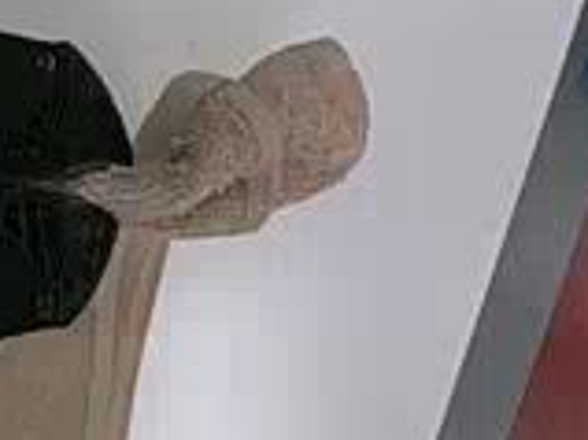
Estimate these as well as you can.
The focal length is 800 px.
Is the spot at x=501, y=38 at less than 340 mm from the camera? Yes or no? no
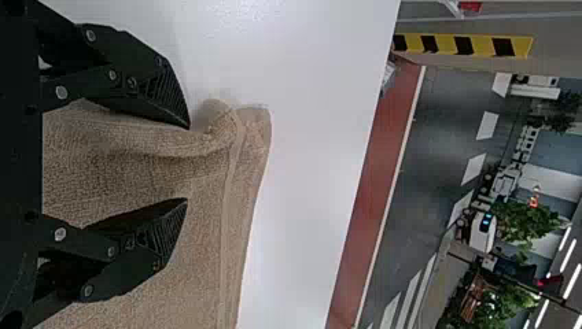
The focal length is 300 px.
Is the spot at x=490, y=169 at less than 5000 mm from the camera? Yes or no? no
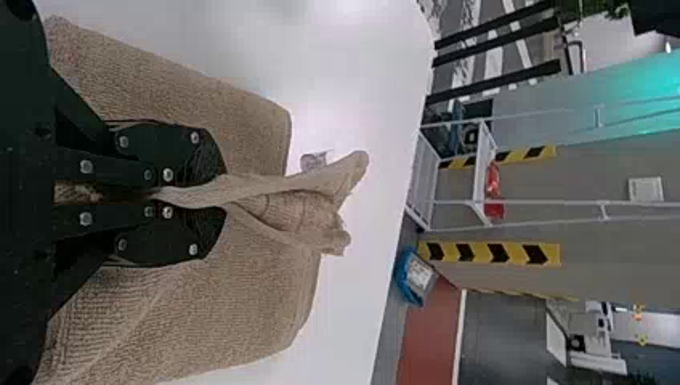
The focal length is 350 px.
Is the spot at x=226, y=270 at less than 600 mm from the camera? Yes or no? yes
